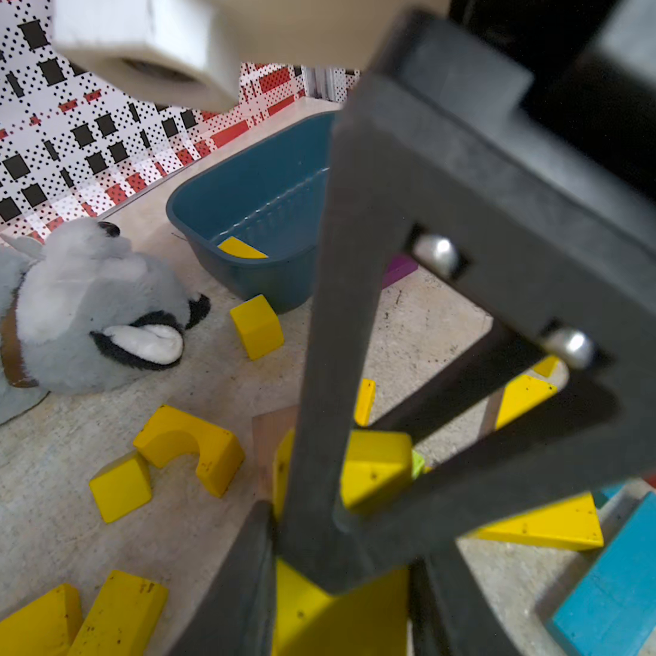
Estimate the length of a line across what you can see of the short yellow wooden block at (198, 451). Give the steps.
True span ~ 6.4 cm
Edge pixels: (146, 425), (236, 471)
Span in the image = sqrt((236 - 146)**2 + (471 - 425)**2) = 101 px
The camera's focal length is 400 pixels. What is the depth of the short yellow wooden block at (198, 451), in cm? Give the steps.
Depth = focal length * true span / span in the image = 400 * 6.4 / 101 = 25.3 cm
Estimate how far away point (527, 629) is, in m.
0.195
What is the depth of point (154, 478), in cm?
26.1
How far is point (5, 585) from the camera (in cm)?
22.7
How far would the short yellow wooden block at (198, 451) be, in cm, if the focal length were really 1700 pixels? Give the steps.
Depth = focal length * true span / span in the image = 1700 * 6.4 / 101 = 107.7 cm
